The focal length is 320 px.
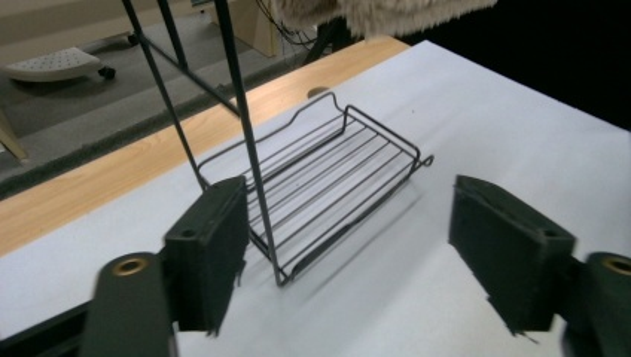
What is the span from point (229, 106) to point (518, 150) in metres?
0.405

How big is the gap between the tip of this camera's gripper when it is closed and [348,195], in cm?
24.6

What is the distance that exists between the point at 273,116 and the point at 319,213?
17.0 centimetres

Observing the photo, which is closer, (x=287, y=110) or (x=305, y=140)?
(x=305, y=140)

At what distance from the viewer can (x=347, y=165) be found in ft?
1.271

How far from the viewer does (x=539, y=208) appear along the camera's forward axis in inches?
14.02

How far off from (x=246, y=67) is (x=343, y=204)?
1.470 m

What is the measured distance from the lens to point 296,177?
0.371m

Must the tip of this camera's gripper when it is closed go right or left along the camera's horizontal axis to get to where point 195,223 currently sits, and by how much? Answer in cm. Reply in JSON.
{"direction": "left", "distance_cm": 3.9}

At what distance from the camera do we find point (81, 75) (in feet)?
4.689

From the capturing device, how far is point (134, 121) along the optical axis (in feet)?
4.397

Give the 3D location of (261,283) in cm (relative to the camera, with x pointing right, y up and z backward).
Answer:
(-4.9, -9.3, -28.8)

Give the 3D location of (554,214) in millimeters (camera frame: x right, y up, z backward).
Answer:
(261, -40, -351)

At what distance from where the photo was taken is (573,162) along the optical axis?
40.7 cm

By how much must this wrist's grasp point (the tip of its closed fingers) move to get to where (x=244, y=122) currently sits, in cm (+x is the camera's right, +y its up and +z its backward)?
(-4.1, 3.2, -2.9)

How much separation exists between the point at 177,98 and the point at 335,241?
1.362 m

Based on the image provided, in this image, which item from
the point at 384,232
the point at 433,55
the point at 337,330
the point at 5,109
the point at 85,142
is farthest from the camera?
the point at 5,109

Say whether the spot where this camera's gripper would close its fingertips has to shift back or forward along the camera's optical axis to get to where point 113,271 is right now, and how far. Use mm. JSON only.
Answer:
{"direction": "back", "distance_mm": 45}

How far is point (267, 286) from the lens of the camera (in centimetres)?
28.6

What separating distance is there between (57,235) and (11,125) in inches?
55.59

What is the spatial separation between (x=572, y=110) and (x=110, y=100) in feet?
5.304

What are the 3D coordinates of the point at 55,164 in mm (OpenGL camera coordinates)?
(-950, 53, -1169)

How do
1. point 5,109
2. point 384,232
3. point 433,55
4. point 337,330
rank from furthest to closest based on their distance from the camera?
point 5,109, point 433,55, point 384,232, point 337,330

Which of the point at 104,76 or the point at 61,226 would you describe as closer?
the point at 61,226

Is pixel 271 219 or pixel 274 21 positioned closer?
pixel 271 219

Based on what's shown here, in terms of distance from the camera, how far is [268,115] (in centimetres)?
47.4

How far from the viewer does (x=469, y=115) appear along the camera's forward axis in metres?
0.463
